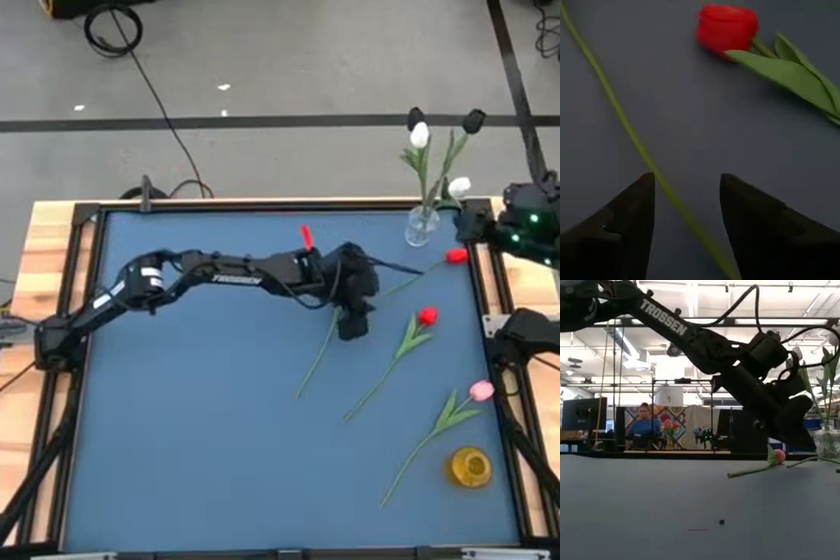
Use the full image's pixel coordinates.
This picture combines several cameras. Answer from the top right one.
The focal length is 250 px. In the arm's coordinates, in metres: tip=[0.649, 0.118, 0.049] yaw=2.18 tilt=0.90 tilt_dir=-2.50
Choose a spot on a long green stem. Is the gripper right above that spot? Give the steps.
Long green stem: pixel (639, 146)
Where the gripper would land: (690, 205)
Error right in the picture: about -0.028 m
Error up in the picture: about 0.035 m
Picture right, in the arm's axes = (cos(yaw), sin(yaw)) = (cos(2.18), sin(2.18)) = (-0.572, 0.820)
Picture up, in the arm's axes = (-sin(yaw), cos(yaw)) = (-0.820, -0.572)
Move = error right * picture right + error up * picture up = -0.028 * (-0.572, 0.820) + 0.035 * (-0.820, -0.572) = (-0.013, -0.043) m
New position = tip + move = (0.649, 0.118) + (-0.013, -0.043) = (0.636, 0.075) m
Length of the move = sqrt((-0.013)^2 + (-0.043)^2) = 0.045 m
Lined up (within 0.02 m)? 0.045 >= 0.02, so no
